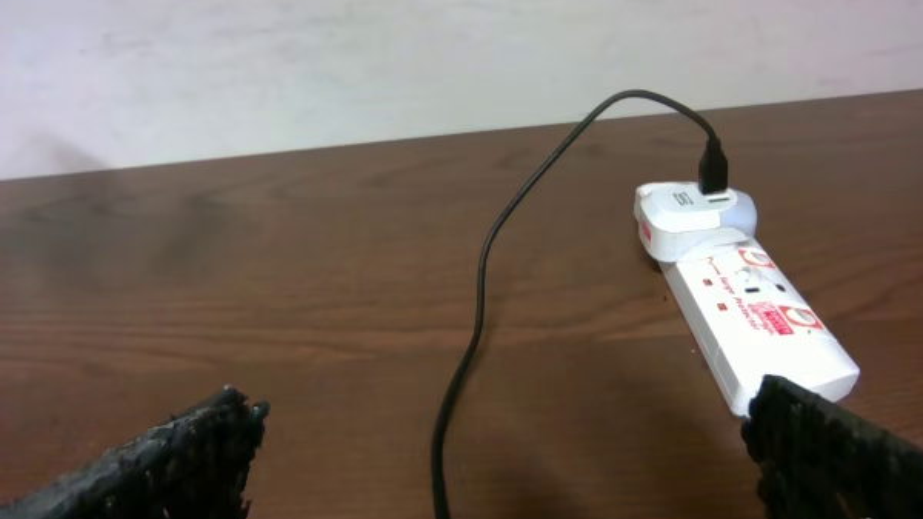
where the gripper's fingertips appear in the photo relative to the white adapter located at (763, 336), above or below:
below
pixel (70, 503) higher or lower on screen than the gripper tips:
lower
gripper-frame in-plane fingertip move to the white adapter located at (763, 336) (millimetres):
147 right, 81 down
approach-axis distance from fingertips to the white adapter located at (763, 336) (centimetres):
15.2
